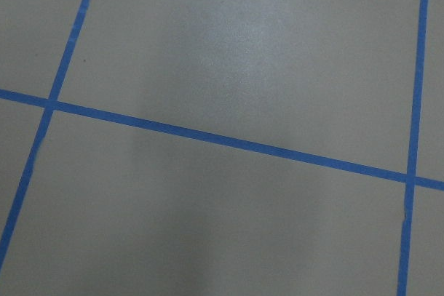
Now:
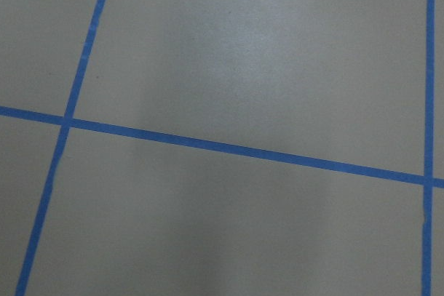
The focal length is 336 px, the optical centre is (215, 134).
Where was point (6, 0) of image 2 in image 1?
out of view
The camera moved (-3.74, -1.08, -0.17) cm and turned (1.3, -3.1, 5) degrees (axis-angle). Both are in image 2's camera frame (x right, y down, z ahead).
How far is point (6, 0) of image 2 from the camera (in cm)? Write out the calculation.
Same point in image 1: out of view, so can't triangulate
Depth ≈ 42.0 cm
